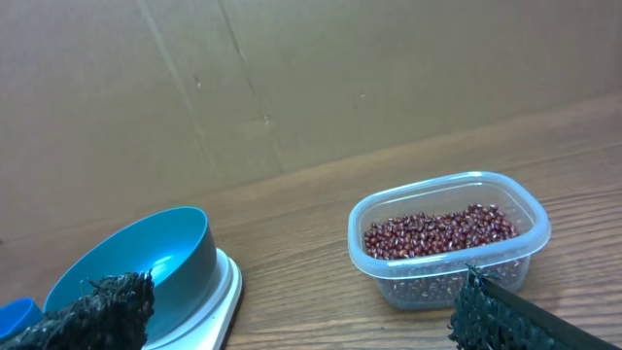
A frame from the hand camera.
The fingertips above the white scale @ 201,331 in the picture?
Yes.
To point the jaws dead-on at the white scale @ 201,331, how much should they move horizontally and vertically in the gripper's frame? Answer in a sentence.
That's 10.8 centimeters left and 20.3 centimeters down.
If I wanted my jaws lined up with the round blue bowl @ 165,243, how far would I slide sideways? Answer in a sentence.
It comes to 18.6 centimeters left.
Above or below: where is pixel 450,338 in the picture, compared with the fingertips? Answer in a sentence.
In the picture, pixel 450,338 is below the fingertips.
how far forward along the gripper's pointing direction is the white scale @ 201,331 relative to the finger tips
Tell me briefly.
Roughly 14.8 centimeters.
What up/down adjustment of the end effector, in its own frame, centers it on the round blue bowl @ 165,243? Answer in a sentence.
Move 17.9 centimeters down.
